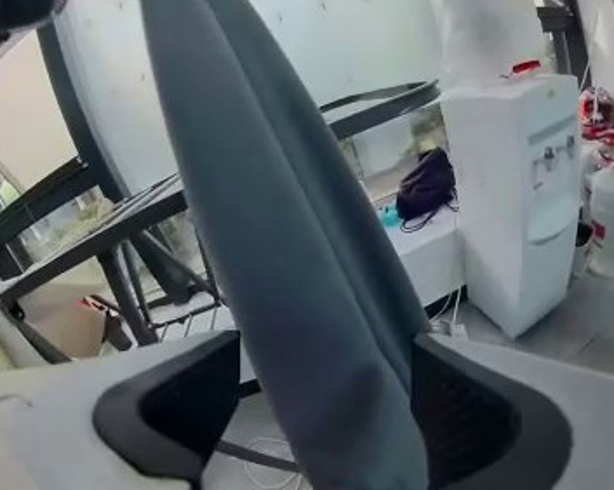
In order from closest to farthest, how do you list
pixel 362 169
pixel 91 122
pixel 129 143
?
1. pixel 91 122
2. pixel 129 143
3. pixel 362 169

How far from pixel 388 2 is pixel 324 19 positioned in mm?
298

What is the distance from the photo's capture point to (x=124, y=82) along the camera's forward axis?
772 millimetres

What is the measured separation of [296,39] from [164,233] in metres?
0.98

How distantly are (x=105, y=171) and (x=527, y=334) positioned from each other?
1.65 m

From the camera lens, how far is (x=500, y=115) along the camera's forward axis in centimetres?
46.6

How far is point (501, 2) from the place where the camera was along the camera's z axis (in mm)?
346

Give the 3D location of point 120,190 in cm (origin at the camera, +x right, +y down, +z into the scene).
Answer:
(-70.5, -18.7, 86.9)

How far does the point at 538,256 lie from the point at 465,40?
626mm

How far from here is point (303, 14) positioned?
76.3 cm

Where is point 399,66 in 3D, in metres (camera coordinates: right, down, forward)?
(0.384, -0.736, 0.903)

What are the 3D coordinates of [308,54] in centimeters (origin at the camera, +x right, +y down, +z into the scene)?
(0.0, -71.8, 84.0)

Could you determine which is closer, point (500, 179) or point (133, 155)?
point (500, 179)

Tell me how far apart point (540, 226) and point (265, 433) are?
110.1 cm

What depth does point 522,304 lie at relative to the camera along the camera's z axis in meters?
0.70

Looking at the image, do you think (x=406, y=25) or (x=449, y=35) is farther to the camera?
(x=406, y=25)

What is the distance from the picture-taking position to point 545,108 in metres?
0.42

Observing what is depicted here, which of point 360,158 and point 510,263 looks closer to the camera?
point 510,263

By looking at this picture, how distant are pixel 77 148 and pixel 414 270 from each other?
1325mm

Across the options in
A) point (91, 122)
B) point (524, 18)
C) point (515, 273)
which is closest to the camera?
point (524, 18)

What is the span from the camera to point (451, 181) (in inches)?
38.91

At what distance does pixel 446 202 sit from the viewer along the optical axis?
3.228ft

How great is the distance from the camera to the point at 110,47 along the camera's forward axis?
0.70 metres
